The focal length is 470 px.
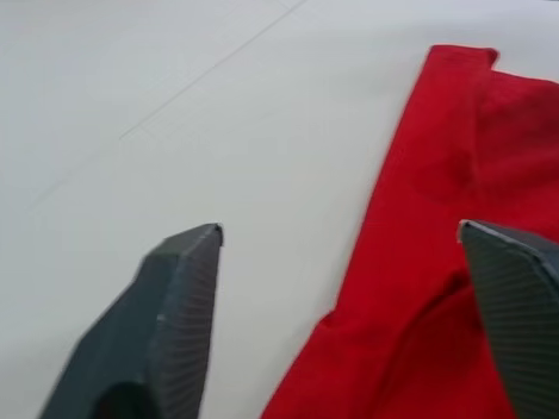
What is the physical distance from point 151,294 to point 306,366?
0.137 metres

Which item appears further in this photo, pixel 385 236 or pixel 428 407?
pixel 385 236

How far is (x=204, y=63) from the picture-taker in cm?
41.5

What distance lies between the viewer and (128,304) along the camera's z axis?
0.066m

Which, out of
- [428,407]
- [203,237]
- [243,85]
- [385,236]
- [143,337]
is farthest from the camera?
[243,85]

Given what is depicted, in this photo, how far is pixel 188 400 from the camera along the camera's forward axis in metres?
0.069

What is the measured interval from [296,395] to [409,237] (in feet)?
0.348

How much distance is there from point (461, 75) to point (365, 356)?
0.280 m

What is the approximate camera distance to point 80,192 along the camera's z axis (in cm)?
28.1

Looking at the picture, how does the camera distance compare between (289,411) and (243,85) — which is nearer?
(289,411)

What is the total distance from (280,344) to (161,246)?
5.17 inches

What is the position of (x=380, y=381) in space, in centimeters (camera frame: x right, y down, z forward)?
(4.0, 6.7, 18.4)

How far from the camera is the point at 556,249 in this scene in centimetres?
7.2

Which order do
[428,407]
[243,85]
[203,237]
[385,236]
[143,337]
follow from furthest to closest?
[243,85] > [385,236] > [428,407] > [203,237] > [143,337]

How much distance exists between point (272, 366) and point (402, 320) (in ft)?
0.197

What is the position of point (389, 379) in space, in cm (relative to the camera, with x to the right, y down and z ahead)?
(4.3, 6.7, 18.5)

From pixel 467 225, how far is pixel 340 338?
0.374 ft

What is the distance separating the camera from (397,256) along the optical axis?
0.236 m

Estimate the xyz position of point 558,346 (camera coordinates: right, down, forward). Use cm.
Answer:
(3.8, 1.9, 6.4)

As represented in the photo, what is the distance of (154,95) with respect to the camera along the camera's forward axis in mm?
372

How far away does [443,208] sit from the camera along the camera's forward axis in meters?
0.262

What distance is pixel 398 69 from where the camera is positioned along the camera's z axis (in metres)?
0.404
